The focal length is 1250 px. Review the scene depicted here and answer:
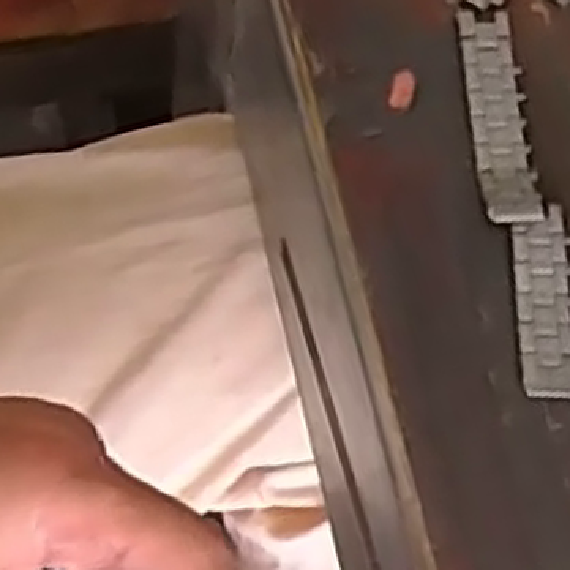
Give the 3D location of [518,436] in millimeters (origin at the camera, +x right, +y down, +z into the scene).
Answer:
(50, 33, 282)

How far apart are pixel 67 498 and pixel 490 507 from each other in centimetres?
9.2

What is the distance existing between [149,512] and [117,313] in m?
0.18

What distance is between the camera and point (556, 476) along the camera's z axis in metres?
0.28

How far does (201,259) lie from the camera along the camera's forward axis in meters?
0.42

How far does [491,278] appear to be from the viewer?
291 millimetres

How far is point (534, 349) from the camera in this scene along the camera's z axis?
0.29m

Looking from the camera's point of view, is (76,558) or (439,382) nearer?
(76,558)

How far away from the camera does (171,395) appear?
441mm

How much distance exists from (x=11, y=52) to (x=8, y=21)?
1.6 centimetres

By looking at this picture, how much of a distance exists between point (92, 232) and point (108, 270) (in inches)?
0.60

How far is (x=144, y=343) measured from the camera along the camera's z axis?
42.7 cm

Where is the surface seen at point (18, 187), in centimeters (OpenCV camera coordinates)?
(-9.8, -3.6, 45.2)

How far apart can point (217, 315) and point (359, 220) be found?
0.430 feet

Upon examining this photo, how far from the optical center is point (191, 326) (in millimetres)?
424

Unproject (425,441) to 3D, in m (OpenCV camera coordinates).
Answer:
(0.030, 0.034, 0.281)

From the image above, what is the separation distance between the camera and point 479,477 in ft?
0.91

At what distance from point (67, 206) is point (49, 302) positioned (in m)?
0.04

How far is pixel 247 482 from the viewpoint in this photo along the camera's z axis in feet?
1.62
